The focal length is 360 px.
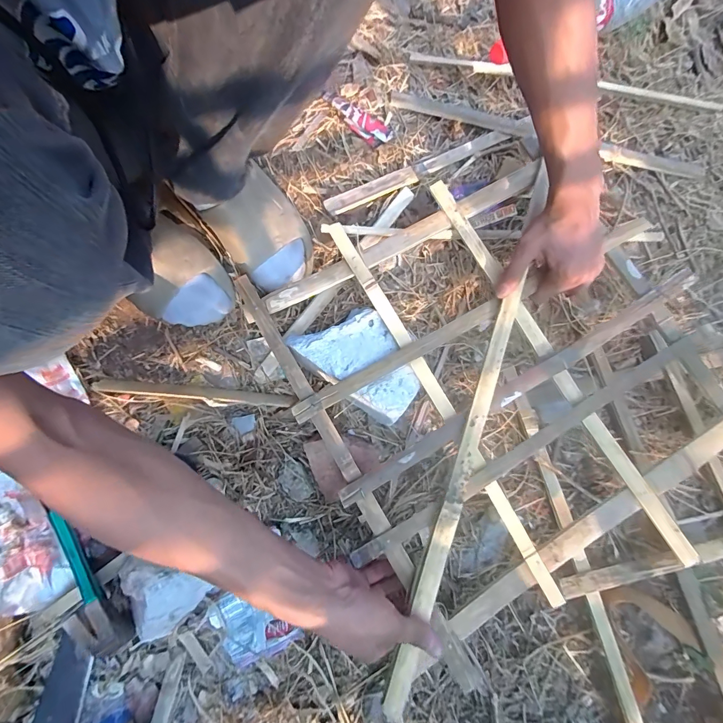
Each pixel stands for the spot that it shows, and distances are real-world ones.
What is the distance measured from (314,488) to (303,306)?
0.809 ft

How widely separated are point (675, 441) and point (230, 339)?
23.98 inches

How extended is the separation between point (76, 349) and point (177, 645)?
389mm

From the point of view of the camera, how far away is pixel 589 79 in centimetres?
32.3

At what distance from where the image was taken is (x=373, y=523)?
0.390 metres

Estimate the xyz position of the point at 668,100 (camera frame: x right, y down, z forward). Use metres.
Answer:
(0.486, -0.413, 0.565)

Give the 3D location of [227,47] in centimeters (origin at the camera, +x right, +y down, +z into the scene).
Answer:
(-7.8, -18.4, 20.9)

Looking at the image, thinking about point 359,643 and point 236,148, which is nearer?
point 236,148

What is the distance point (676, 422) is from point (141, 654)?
71.7 cm

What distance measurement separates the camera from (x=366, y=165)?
20.21 inches

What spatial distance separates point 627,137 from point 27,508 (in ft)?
3.273

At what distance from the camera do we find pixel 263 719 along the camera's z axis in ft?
1.341

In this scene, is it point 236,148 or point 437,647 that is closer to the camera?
point 236,148

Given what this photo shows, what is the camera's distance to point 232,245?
45.8 centimetres

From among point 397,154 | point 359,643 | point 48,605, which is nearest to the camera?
point 359,643

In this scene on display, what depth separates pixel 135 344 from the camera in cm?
49.8

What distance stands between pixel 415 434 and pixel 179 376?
32.9 centimetres

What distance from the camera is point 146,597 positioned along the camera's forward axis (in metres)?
0.385

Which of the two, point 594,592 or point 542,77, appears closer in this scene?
point 542,77

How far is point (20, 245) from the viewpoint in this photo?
111 millimetres

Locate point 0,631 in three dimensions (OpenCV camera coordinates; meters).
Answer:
(-0.416, 0.311, 0.412)

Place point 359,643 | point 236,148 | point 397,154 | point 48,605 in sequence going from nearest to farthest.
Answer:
point 236,148 < point 359,643 < point 48,605 < point 397,154

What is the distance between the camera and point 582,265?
391mm
